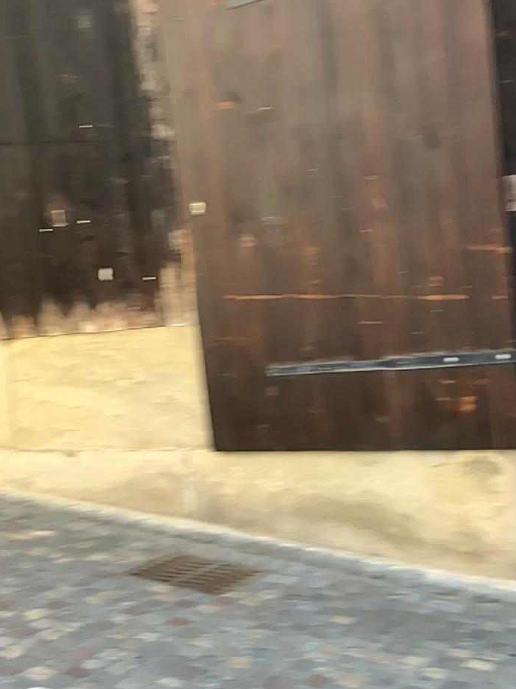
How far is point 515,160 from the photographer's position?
450 centimetres

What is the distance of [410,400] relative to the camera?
16.0ft

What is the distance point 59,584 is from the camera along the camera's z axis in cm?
477

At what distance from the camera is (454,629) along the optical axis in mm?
4281

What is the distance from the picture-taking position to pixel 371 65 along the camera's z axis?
480cm

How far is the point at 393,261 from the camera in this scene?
4845mm

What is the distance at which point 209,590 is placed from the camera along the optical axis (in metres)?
4.74
